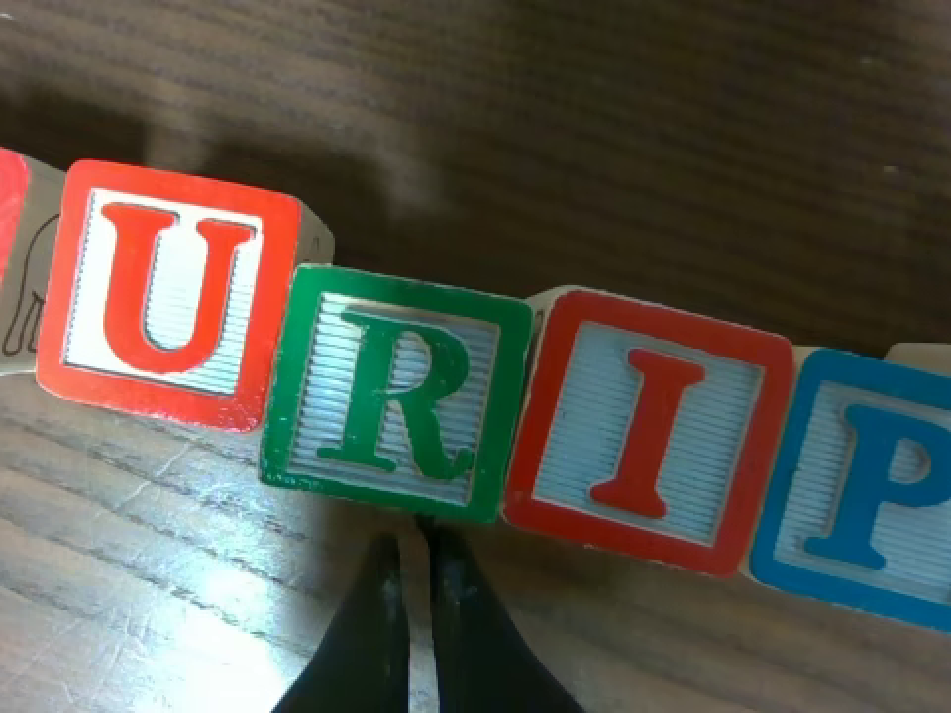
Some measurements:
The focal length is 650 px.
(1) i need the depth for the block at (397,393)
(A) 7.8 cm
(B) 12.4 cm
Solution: (A) 7.8 cm
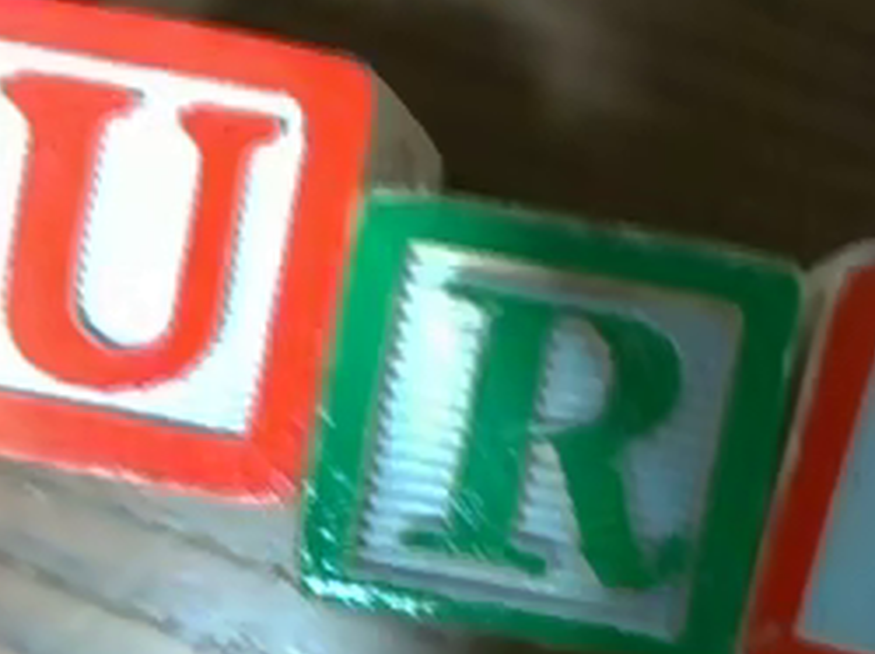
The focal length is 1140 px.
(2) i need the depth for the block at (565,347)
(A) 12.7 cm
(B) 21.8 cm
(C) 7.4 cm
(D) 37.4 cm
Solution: (C) 7.4 cm
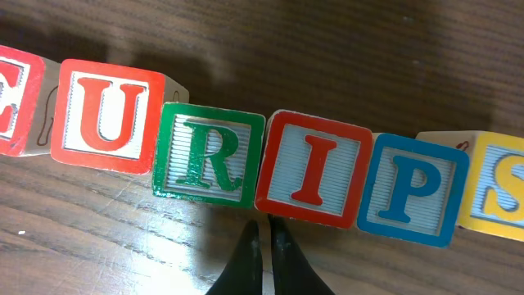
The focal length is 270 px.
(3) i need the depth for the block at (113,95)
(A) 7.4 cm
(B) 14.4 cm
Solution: (A) 7.4 cm
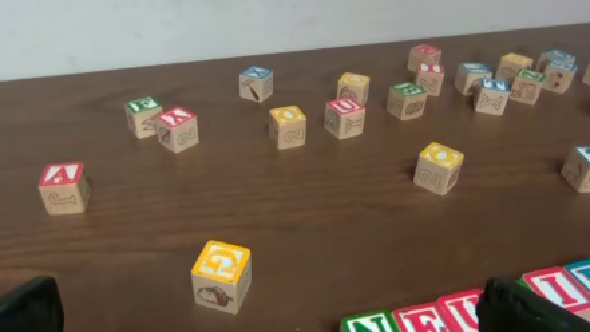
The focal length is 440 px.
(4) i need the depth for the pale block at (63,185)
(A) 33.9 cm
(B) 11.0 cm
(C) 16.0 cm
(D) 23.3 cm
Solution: (A) 33.9 cm
